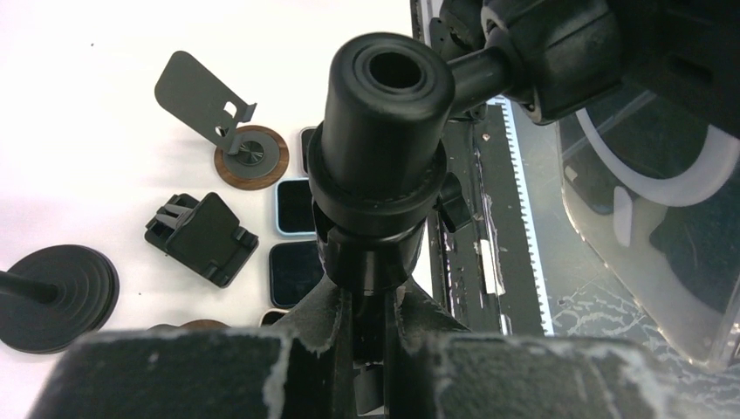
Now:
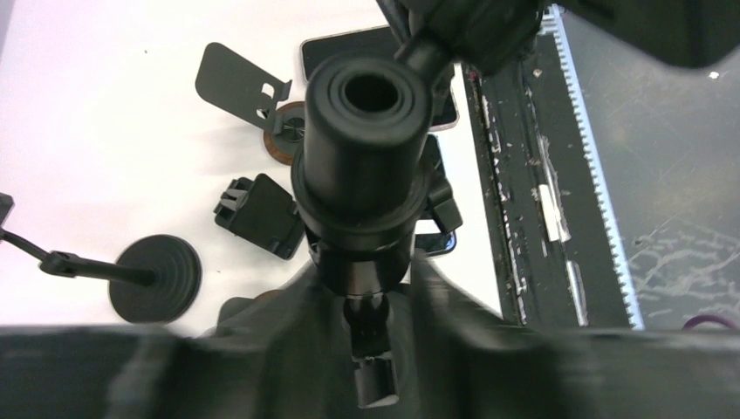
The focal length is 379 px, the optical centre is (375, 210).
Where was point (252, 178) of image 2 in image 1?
[198, 196]
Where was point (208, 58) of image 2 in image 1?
[173, 64]
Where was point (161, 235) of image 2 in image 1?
[76, 245]
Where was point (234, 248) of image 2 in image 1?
[162, 269]
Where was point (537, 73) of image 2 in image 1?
[485, 138]
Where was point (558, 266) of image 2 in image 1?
[493, 318]
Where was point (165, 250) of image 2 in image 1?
[77, 262]
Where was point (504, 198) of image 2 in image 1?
[448, 248]
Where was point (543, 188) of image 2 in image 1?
[484, 242]
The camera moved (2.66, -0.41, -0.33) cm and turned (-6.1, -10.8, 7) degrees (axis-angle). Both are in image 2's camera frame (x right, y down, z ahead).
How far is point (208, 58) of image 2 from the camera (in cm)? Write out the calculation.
Match in image 1: (173, 64)
Lens distortion: small
Corrected for the turn = (173, 64) rotated by (6.1, 10.8, -7) degrees = (233, 51)
Parallax in x = 233 - 208 = 25 px
Pixels from centre = 233 - 375 = -142 px
Depth = (focal length * move right - pixels from centre * move ahead) / parallax = (379 * 2.66 - (-142) * (-0.33)) / 25 = (1008.14 - 46.86) / 25 = 961.28 / 25 = 38.5 cm
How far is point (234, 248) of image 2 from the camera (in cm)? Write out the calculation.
Match in image 1: (162, 269)
Lens distortion: small
Corrected for the turn = (162, 269) rotated by (6.1, 10.8, -7) degrees = (255, 244)
Parallax in x = 255 - 234 = 21 px
Pixels from centre = 255 - 375 = -120 px
Depth = (focal length * move right - pixels from centre * move ahead) / parallax = (379 * 2.66 - (-120) * (-0.33)) / 21 = (1008.14 - 39.6) / 21 = 968.54 / 21 = 46.1 cm
